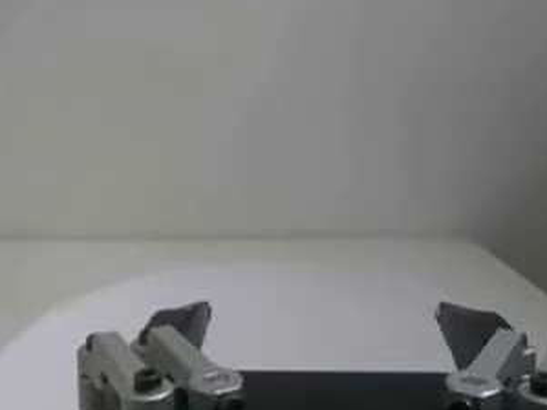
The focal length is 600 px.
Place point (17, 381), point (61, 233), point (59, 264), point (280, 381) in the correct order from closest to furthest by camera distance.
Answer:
point (280, 381), point (17, 381), point (59, 264), point (61, 233)

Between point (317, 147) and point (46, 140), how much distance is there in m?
0.285

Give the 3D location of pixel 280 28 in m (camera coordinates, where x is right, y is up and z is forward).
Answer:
(0.008, 0.185, 0.618)

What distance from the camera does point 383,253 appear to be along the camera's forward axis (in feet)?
2.088

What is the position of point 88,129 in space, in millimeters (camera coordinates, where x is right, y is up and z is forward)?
(-192, 80, 628)

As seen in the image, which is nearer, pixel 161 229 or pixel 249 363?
pixel 249 363

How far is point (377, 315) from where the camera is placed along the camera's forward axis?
44.9 cm

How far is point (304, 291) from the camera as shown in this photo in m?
0.483

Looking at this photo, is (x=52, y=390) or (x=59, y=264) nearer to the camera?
(x=52, y=390)

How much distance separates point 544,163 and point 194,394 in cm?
63.8

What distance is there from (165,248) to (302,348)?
0.858 ft

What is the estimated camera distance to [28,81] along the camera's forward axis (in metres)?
0.611

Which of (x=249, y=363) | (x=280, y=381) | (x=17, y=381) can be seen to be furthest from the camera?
(x=249, y=363)

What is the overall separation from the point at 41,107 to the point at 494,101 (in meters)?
0.489

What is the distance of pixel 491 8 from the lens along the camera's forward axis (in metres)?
0.631

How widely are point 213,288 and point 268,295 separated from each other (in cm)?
4.3

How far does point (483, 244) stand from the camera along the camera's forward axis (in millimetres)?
703

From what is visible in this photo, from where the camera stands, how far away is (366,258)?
0.615 metres

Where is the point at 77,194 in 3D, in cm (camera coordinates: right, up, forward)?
(-20.7, 1.1, 64.5)

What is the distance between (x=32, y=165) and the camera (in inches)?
24.91

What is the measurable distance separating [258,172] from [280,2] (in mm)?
181

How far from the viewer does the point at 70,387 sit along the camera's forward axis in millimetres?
344
